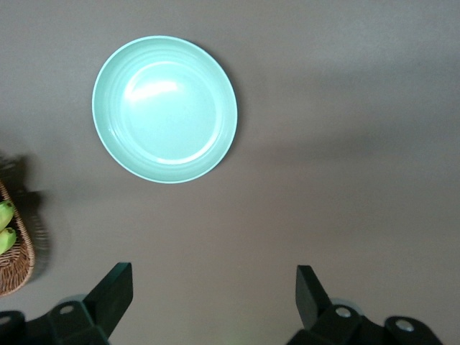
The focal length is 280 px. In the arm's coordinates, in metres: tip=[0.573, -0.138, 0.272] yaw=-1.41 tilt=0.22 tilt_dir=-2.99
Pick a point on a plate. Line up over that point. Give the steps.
Plate: pixel (165, 108)
Going straight down, the gripper lands at: (225, 161)
Gap right in the picture: about -0.083 m
Gap up in the picture: about 0.083 m
Picture right, in the arm's axes = (cos(yaw), sin(yaw)) = (cos(-1.41), sin(-1.41)) = (0.160, -0.987)
Picture up, in the arm's axes = (-sin(yaw), cos(yaw)) = (0.987, 0.160)
Move = gap right * picture right + gap up * picture up = -0.083 * (0.160, -0.987) + 0.083 * (0.987, 0.160) = (0.069, 0.095) m
Goal = tip + move = (0.573, -0.138) + (0.069, 0.095) = (0.642, -0.043) m
Distance to move = sqrt(0.069^2 + 0.095^2) = 0.117 m
Already lined up (within 0.02 m)? 0.117 >= 0.02, so no
